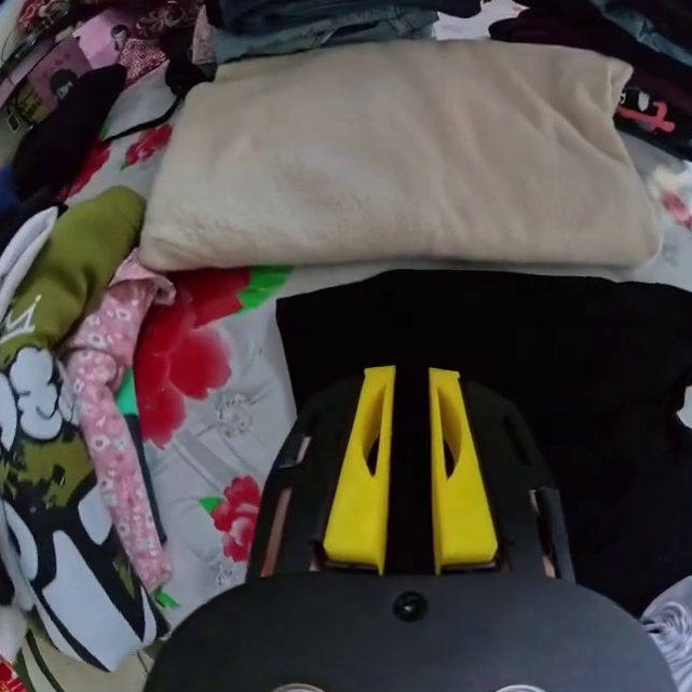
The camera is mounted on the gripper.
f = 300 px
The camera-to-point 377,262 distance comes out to 23.2 centimeters.
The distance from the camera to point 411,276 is 22.7 centimeters.
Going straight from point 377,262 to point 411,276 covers 2.9 centimeters.
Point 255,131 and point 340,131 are 7.6 centimeters apart.
